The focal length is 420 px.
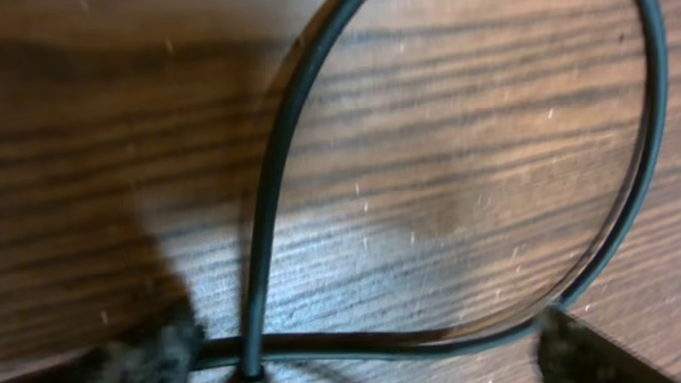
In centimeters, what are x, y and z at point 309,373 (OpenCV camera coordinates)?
(-0.8, 4.9, 11.6)

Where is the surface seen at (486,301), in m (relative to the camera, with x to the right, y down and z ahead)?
(0.044, 0.033, 0.125)

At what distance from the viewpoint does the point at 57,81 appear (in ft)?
0.25

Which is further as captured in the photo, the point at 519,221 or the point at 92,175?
the point at 519,221

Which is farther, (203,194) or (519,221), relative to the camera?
(519,221)

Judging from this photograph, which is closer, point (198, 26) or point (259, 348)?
point (198, 26)

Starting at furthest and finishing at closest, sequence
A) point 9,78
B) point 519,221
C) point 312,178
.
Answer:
point 519,221
point 312,178
point 9,78

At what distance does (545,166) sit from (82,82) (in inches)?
4.27

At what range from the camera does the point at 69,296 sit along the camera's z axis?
0.09m

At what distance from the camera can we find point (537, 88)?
10.2 centimetres

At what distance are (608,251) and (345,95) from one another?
104 millimetres

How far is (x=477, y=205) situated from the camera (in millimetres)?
111

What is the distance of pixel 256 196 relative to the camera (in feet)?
0.30

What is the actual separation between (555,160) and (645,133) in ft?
0.11

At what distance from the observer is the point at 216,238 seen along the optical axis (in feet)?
0.31

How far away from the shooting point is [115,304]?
0.09 m

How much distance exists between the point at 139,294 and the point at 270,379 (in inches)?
1.64

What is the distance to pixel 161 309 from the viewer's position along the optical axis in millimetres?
97

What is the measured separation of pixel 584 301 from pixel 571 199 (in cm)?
4.3

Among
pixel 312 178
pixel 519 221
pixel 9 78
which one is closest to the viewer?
pixel 9 78

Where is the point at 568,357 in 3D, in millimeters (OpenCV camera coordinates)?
(45, 33, 80)

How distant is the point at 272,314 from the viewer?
0.347ft

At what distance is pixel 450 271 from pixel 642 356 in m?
0.11
